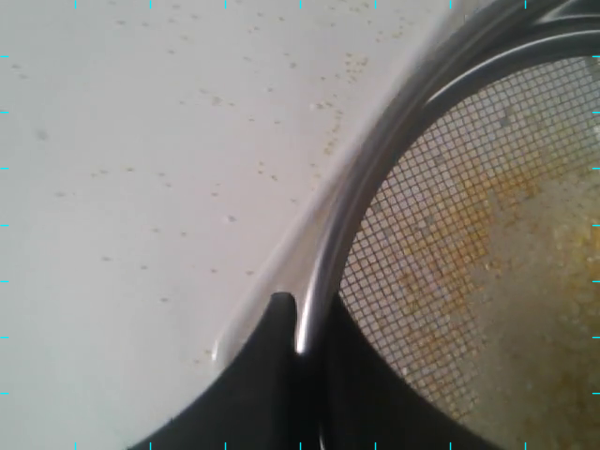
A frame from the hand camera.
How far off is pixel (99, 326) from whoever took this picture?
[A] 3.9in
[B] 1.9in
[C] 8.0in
[C]
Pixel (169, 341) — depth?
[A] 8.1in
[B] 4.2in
[A]
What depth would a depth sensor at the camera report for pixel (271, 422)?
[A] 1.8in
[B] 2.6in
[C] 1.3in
[B]
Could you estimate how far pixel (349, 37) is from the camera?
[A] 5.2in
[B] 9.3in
[B]
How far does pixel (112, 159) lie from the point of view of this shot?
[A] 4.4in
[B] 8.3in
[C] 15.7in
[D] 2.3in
[B]
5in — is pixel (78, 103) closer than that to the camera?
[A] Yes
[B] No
[B]
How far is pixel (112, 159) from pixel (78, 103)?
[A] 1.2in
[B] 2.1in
[A]
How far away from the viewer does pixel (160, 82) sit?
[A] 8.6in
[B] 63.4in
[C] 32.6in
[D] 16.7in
[A]
